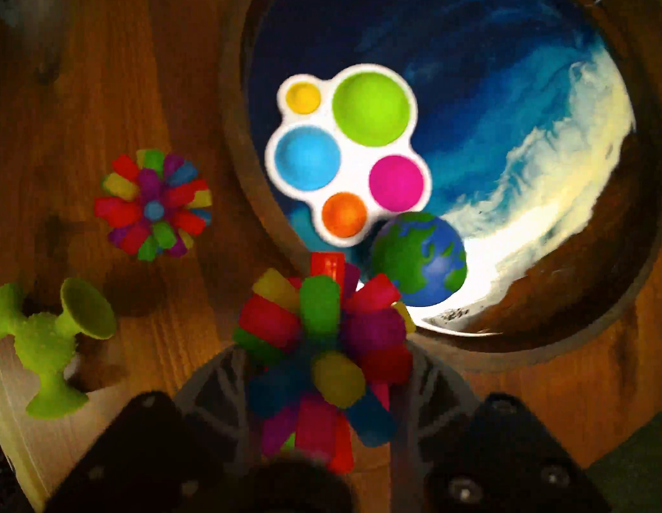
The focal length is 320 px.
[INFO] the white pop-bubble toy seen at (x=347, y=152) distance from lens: 23.1 cm
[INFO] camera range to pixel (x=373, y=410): 9.1 cm
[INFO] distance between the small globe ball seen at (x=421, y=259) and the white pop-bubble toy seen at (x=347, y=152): 10.4 cm
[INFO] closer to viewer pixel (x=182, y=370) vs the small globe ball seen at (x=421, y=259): The small globe ball seen at (x=421, y=259)
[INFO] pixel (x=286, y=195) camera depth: 23.1 cm
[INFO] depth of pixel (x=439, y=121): 24.6 cm
